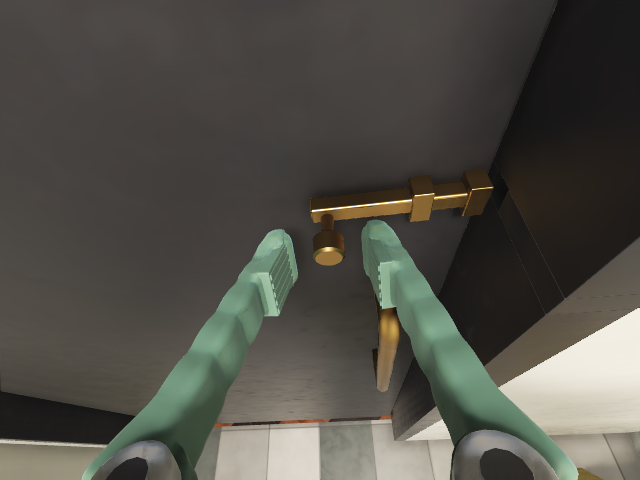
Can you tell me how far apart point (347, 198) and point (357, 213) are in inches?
0.43

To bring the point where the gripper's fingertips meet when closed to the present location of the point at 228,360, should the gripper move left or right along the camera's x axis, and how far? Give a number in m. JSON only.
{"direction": "left", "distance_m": 0.037}

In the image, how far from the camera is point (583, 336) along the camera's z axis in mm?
177

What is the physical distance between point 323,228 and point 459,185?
0.272 ft

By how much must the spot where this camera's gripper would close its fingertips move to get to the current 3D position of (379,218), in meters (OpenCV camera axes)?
(0.036, -0.022, 0.037)

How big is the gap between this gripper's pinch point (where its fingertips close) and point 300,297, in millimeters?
147

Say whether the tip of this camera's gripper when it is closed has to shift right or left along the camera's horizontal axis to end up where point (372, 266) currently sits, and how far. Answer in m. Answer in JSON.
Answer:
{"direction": "right", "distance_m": 0.021}

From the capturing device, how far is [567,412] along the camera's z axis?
504mm

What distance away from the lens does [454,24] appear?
4.67 inches

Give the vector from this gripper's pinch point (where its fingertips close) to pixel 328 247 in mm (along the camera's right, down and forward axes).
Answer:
(0, -3, -11)

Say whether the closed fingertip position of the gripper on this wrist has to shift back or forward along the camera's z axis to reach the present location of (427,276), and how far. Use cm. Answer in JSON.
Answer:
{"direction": "forward", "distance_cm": 10.6}

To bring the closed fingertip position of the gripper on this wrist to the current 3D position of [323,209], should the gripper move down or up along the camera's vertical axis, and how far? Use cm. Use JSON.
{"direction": "up", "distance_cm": 2.5}

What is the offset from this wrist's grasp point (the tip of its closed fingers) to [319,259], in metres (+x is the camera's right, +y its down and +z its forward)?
(-0.005, 0.004, -0.004)

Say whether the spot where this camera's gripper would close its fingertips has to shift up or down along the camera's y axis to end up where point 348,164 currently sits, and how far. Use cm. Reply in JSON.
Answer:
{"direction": "up", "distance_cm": 4.9}

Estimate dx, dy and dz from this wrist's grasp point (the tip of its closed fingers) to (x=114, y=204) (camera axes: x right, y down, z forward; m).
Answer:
(-0.133, -0.029, 0.019)

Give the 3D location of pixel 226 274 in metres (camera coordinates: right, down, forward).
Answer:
(-0.081, 0.030, 0.271)

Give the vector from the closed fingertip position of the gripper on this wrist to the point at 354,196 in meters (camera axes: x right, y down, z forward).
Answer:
(0.016, -0.033, 0.011)

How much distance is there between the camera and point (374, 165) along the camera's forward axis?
175mm

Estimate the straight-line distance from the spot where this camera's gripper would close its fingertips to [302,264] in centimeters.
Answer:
8.7
